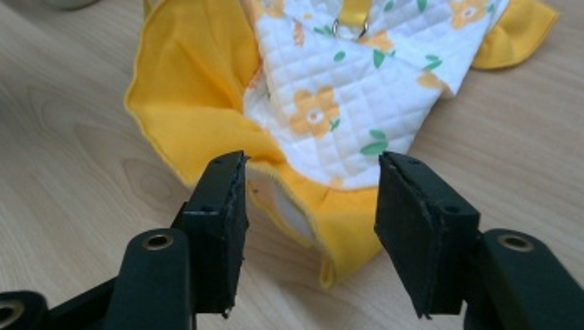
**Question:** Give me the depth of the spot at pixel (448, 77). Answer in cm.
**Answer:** Its depth is about 21.5 cm.

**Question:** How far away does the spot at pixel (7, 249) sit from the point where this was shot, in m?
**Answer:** That's 0.193 m.

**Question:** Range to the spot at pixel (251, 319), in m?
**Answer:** Somewhere near 0.162 m.

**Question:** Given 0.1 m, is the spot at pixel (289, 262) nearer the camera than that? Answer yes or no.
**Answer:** no

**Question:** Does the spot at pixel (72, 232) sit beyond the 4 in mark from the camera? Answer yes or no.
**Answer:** yes

